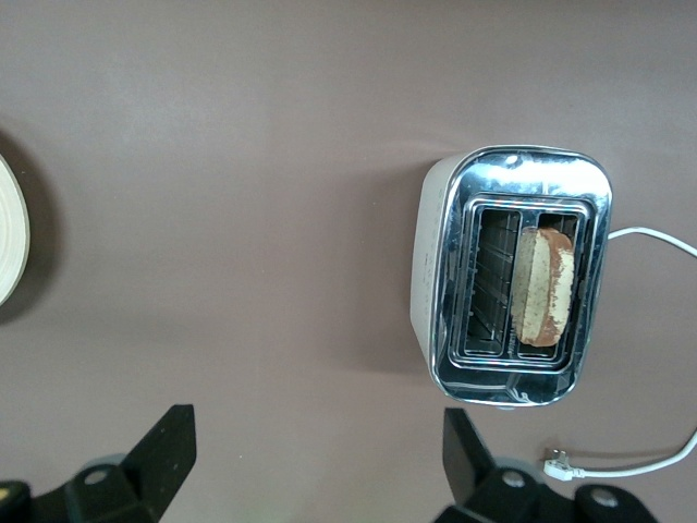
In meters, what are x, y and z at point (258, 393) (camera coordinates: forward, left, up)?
(0.610, 0.134, -0.189)

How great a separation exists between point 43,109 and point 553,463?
85.2 centimetres

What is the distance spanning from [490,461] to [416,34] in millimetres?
525

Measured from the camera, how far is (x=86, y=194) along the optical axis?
0.555 metres

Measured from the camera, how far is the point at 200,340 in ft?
1.949

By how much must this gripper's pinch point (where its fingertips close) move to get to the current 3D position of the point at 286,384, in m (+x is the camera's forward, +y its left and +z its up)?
(0.443, 0.082, -0.114)

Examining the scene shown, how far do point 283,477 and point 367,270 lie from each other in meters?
0.346

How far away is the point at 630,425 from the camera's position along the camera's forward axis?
0.615 metres

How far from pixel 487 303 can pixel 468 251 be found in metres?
0.077

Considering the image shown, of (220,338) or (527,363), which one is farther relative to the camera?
(220,338)

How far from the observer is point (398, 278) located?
1.885 feet

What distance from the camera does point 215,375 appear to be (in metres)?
0.604

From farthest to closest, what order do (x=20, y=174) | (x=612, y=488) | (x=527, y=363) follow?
1. (x=20, y=174)
2. (x=527, y=363)
3. (x=612, y=488)

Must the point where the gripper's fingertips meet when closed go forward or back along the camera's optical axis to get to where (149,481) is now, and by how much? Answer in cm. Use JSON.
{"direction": "back", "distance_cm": 4.8}

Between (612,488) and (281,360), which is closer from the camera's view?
(612,488)

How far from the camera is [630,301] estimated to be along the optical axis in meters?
0.579

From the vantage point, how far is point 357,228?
562 mm

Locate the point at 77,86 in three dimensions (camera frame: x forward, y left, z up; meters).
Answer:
(0.530, 0.347, 0.225)

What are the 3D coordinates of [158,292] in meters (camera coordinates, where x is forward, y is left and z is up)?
(0.581, 0.267, -0.040)

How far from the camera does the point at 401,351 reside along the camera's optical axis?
0.595m

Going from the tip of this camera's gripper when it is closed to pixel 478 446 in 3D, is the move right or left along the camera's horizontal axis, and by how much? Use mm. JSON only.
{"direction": "right", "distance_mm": 48}

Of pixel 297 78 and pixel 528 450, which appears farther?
pixel 528 450

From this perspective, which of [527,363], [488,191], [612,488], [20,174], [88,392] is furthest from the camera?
[88,392]

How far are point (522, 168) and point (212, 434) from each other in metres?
0.552

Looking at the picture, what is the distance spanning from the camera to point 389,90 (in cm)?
52.8

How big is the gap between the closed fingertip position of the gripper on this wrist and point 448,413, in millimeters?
50

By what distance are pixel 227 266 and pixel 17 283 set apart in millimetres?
295
